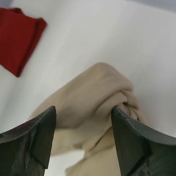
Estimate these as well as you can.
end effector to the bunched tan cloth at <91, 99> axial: 0.01 meters.
